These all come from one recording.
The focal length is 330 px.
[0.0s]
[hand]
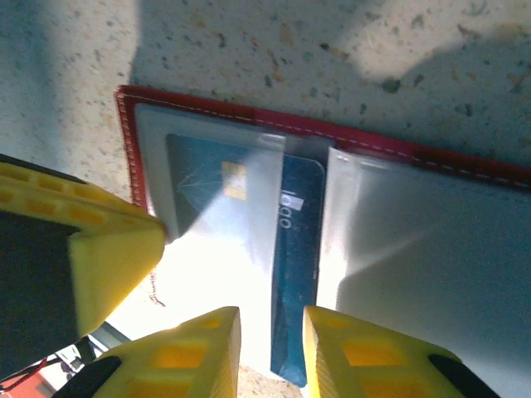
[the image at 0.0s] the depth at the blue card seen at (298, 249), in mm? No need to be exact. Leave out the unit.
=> 92
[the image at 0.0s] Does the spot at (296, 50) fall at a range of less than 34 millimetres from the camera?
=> nope
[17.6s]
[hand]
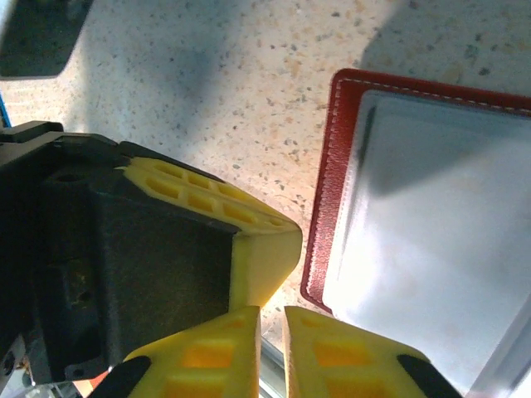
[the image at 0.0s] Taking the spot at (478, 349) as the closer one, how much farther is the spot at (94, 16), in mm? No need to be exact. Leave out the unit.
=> 30
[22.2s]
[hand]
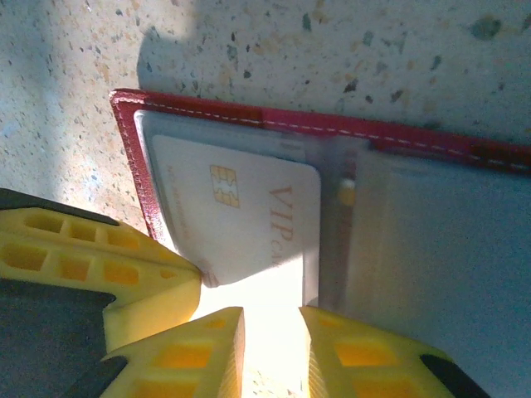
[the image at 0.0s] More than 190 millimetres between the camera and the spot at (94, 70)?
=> nope
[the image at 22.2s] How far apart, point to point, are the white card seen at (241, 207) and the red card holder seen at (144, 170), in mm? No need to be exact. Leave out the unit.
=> 43
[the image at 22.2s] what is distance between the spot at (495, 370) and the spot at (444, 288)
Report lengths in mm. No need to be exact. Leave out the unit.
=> 21
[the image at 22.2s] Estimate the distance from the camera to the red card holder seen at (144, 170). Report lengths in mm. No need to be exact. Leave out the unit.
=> 110
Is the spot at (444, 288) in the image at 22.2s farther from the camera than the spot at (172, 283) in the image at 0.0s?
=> nope
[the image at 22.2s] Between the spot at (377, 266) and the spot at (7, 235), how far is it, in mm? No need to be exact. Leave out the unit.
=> 94
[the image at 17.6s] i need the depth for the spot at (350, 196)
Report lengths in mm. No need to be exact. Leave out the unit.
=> 118
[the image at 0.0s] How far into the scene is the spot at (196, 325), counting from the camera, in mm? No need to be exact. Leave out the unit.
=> 77
